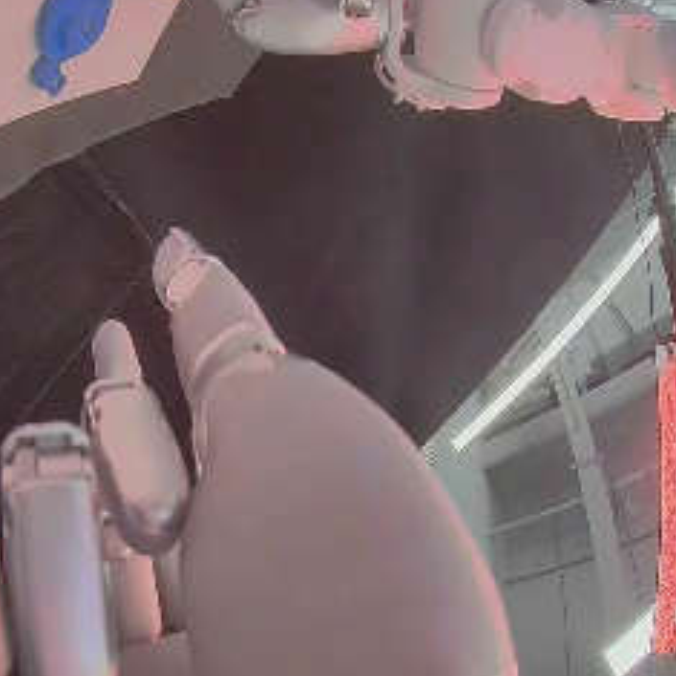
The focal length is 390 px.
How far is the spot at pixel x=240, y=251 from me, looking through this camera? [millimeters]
1061
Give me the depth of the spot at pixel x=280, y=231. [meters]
1.058
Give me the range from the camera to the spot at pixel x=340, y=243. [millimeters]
1102
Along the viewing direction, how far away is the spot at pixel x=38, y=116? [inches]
9.6
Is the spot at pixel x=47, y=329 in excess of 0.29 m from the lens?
yes
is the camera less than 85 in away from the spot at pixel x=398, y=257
yes
